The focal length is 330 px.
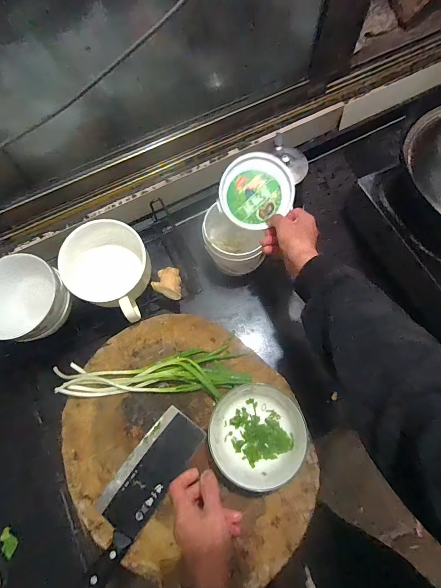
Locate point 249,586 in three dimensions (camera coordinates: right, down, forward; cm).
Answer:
(4.0, 40.6, 45.1)

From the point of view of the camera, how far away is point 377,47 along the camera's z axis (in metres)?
0.829

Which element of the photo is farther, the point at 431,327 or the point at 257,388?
the point at 431,327

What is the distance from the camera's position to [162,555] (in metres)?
0.477

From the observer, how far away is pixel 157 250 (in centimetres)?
68.0

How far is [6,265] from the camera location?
543mm

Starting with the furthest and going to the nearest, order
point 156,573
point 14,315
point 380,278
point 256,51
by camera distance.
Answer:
point 256,51
point 380,278
point 14,315
point 156,573

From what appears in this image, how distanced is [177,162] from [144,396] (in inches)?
18.12

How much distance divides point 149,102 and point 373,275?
58.0 centimetres

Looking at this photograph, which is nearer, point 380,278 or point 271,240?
point 271,240

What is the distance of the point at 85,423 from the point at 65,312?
7.33 inches

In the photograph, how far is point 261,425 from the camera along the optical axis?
512mm

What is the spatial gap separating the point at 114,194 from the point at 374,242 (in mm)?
538

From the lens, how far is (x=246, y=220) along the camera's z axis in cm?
56.4

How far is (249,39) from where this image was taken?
857mm

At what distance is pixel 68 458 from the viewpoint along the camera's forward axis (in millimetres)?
518

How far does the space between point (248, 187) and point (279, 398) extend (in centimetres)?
35.4

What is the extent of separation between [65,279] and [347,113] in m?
1.039

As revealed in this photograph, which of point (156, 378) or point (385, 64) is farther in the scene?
point (385, 64)

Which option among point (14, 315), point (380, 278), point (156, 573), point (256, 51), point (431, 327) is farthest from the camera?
point (256, 51)

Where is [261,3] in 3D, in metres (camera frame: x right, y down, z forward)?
(0.103, -0.724, 0.810)

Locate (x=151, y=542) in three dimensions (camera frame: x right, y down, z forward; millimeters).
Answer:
(-101, 365, 478)

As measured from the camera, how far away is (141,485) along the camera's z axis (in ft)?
1.635
